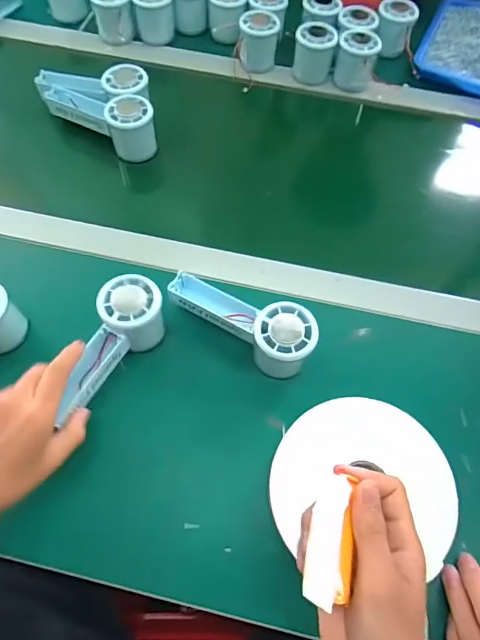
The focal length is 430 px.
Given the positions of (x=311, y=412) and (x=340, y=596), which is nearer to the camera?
(x=340, y=596)

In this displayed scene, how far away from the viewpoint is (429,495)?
0.362 meters

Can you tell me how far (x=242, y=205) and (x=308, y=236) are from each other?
0.684ft

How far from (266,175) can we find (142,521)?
964 millimetres

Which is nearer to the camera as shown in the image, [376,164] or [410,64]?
[410,64]

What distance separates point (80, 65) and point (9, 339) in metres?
0.546

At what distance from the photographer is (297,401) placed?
43.2 cm

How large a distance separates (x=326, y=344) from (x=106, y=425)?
0.768 feet

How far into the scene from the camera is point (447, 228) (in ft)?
3.032

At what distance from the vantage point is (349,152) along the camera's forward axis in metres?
1.053

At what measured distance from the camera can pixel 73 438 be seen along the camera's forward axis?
0.359 m

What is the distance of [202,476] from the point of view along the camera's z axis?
16.66 inches

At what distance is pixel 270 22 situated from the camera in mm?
602

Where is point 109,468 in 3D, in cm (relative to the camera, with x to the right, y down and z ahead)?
(-12.4, 14.2, 40.8)

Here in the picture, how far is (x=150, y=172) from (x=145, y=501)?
3.301ft

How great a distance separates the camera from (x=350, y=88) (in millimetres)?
625

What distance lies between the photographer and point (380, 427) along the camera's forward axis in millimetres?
383

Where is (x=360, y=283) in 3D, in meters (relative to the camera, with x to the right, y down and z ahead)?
(0.132, -0.040, 0.470)

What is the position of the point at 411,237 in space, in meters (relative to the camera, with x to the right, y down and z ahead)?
(0.404, -0.194, 1.010)

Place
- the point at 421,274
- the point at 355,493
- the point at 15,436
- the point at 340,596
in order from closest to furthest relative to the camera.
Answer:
the point at 340,596 < the point at 355,493 < the point at 15,436 < the point at 421,274

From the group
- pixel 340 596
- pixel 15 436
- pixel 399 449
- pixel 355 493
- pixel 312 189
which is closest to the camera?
pixel 340 596

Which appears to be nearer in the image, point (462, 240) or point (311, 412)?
point (311, 412)

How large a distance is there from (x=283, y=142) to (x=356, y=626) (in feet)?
3.506
